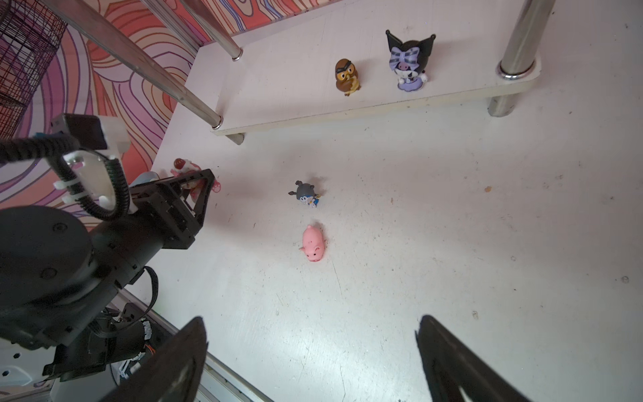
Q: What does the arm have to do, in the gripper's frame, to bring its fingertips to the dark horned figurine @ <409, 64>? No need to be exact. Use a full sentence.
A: 11 centimetres right, 10 centimetres up and 22 centimetres forward to get there.
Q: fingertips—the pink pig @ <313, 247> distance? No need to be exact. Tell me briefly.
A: Looks like 24 centimetres.
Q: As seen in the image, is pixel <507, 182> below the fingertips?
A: No.
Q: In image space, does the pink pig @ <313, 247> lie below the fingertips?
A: No.
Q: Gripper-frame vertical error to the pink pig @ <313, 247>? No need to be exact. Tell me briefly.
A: It's 12 centimetres down in the gripper's frame.
